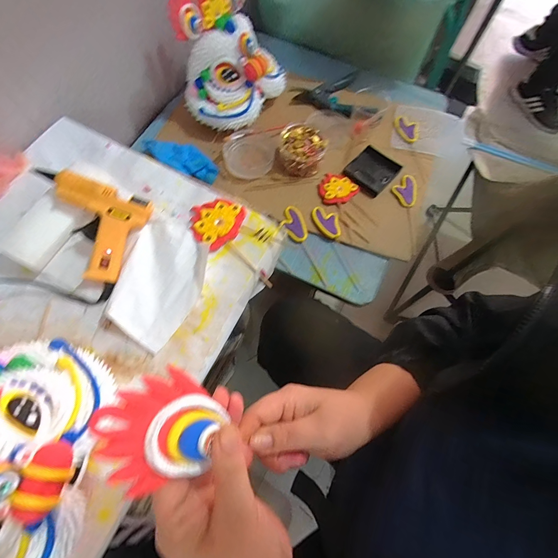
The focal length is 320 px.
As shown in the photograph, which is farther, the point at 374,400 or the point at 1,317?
the point at 1,317

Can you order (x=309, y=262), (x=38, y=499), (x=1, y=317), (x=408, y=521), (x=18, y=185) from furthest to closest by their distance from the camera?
(x=309, y=262), (x=18, y=185), (x=1, y=317), (x=38, y=499), (x=408, y=521)

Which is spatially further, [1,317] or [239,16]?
[239,16]

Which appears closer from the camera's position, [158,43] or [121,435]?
[121,435]

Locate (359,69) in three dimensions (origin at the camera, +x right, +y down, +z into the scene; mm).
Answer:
(212, -553, 840)

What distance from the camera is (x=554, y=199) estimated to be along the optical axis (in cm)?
42.0

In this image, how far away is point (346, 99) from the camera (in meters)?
0.725

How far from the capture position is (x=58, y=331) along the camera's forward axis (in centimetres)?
40.6

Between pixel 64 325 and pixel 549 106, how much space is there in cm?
198.3

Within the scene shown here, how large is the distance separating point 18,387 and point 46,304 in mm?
143

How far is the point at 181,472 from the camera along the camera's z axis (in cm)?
19.5

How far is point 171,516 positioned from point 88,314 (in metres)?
0.300

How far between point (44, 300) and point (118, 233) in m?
0.130

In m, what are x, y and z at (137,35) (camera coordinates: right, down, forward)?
(-0.269, -0.461, 0.601)

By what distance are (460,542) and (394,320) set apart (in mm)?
819

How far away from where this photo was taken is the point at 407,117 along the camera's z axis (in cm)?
74.5

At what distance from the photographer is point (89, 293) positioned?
418 millimetres

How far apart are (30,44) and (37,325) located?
1.347 feet

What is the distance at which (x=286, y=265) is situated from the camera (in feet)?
1.990

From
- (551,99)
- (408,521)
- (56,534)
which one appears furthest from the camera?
(551,99)

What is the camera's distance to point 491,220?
59.4 cm

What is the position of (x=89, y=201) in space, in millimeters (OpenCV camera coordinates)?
(-248, -101, 415)

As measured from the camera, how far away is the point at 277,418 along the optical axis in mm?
250
